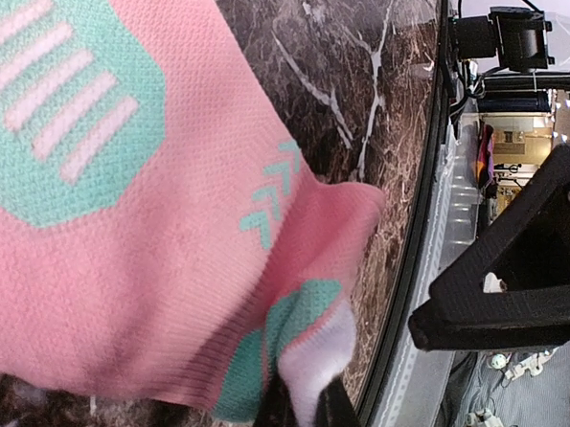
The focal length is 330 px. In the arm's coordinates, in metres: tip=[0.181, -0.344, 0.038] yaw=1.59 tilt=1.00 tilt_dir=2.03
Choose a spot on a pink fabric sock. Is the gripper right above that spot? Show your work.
Pink fabric sock: at (179, 259)
Spot straight below the gripper: (269, 364)
Gap right in the image ≈ -0.031 m
Gap up in the image ≈ 0.041 m
Image right, in the arm's axes = (cos(yaw), sin(yaw)) = (cos(1.59), sin(1.59)) = (-0.019, 1.000)
Image up, in the arm's axes = (-sin(yaw), cos(yaw)) = (-1.000, -0.019)
Move = gap right × image right + gap up × image up = -0.031 × (-0.019, 1.000) + 0.041 × (-1.000, -0.019) = (-0.040, -0.032) m
New position = tip + move = (0.181, -0.344) + (-0.040, -0.032) = (0.141, -0.376) m
Distance to move = √((-0.040)² + (-0.032)²) = 0.051 m
Lined up (within 0.02 m)? 0.051 ≥ 0.02, so no
